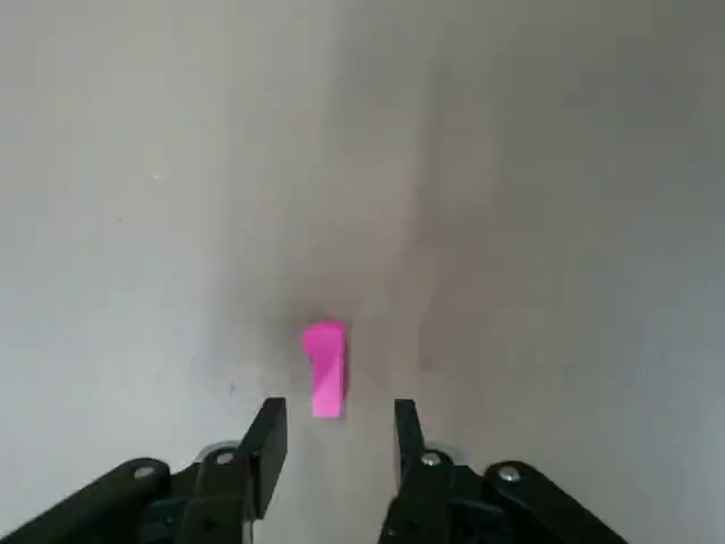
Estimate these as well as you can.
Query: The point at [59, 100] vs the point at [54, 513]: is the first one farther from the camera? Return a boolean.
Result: True
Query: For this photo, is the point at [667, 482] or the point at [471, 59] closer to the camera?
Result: point at [471, 59]
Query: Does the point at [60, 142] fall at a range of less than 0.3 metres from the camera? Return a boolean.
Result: True
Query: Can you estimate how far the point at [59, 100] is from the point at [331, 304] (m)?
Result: 0.136
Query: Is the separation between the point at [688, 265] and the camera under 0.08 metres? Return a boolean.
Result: False
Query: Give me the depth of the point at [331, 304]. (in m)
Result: 0.183
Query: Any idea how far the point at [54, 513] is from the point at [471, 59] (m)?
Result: 0.183
